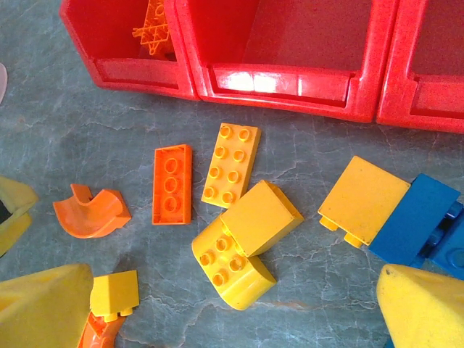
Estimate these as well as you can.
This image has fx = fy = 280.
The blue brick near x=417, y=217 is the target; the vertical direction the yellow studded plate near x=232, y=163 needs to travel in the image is down.
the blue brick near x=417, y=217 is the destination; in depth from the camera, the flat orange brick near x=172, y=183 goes closer
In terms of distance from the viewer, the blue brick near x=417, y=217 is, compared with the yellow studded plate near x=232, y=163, closer.
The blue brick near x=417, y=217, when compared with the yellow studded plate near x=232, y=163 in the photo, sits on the right.
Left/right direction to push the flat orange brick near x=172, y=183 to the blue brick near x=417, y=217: right.
